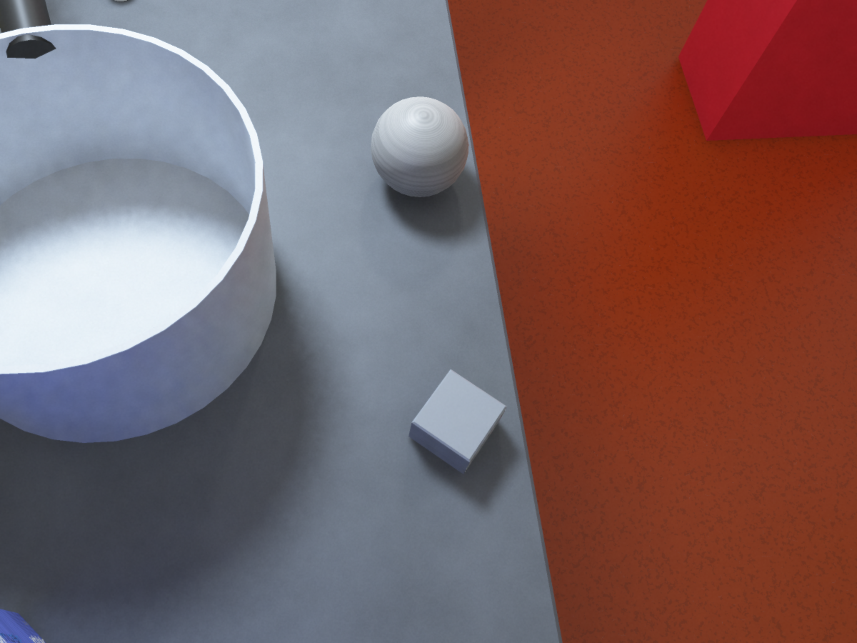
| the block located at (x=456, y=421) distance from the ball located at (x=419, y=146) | 0.5 feet |
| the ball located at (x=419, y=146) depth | 1.3 feet |
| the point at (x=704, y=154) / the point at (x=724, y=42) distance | 0.7 feet |
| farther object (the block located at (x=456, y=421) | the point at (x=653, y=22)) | The point at (x=653, y=22) |
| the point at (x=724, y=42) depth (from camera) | 4.8 feet |
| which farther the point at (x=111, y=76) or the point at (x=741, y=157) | The point at (x=741, y=157) |
